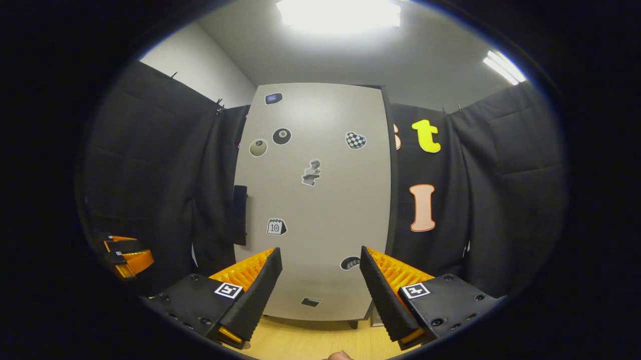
Looking at the point at (401,204) and the point at (273,233), the one further back is the point at (401,204).
Of the point at (259,200) and the point at (440,219), the more distant from the viewpoint is the point at (440,219).
The distance between the lens and the point at (392,178) is 13 inches.
Between the point at (380,171) and the point at (404,289), the one more in the foreground is the point at (404,289).
